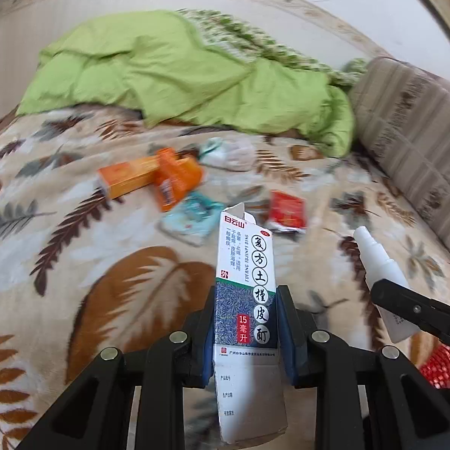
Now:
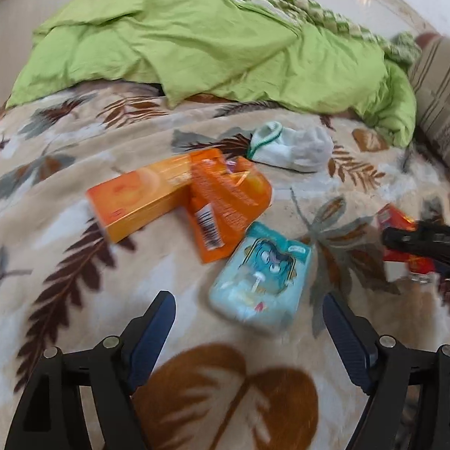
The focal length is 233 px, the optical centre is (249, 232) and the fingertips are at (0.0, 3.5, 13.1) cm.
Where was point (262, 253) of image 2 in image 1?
[194, 203]
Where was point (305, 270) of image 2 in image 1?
[218, 214]
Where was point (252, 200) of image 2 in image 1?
[189, 175]
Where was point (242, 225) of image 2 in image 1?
[183, 189]
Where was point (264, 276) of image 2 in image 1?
[192, 213]
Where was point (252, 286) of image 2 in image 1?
[185, 217]
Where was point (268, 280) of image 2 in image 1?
[194, 214]
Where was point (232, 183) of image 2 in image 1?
[178, 163]
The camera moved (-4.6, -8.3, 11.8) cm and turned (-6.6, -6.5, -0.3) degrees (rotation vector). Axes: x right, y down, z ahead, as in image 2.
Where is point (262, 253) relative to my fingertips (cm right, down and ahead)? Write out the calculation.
In image 1: (194, 203)
Lens distortion: small
Corrected for the turn = (194, 203) rotated by (6.6, 6.5, 0.3) degrees = (221, 176)
Disparity in y = 176 − 253 = -77 px
Pixels from centre = 176 − 232 = -56 px
Depth = (focal length × move down − pixels from centre × move ahead) ÷ disparity = (233 × (-8.3) − (-56) × 11.8) ÷ (-77) = (-1933.9 − (-660.8)) ÷ (-77) = -1273.1 ÷ (-77) = 16.5 cm
Right of the camera = (x − centre x) × depth ÷ focal length = (262 − 249) × 16.5 ÷ 233 = 0.9 cm
Down from the camera = (y − centre y) × depth ÷ focal length = (253 − 232) × 16.5 ÷ 233 = 1.5 cm
Offset = (right, down, depth) − fingertips = (0.9, 1.5, 16.5) − (0.0, 3.5, 13.1) = (0.9, -2.0, 3.4) cm
Between the fingers? no
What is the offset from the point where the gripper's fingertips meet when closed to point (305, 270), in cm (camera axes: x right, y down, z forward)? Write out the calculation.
In image 1: (218, 214)
Lens distortion: small
Corrected for the turn = (218, 214) rotated by (6.6, 6.5, 0.3) degrees = (245, 187)
Disparity in y = 187 − 270 = -83 px
Pixels from centre = 187 − 232 = -45 px
Depth = (focal length × move down − pixels from centre × move ahead) ÷ disparity = (233 × (-8.3) − (-45) × 11.8) ÷ (-83) = (-1933.9 − (-531)) ÷ (-83) = -1402.9 ÷ (-83) = 16.9 cm
Right of the camera = (x − centre x) × depth ÷ focal length = (305 − 249) × 16.9 ÷ 233 = 4.1 cm
Down from the camera = (y − centre y) × depth ÷ focal length = (270 − 232) × 16.9 ÷ 233 = 2.8 cm
Offset = (right, down, depth) − fingertips = (4.1, 2.8, 16.9) − (0.0, 3.5, 13.1) = (4.1, -0.7, 3.8) cm
Between the fingers? no
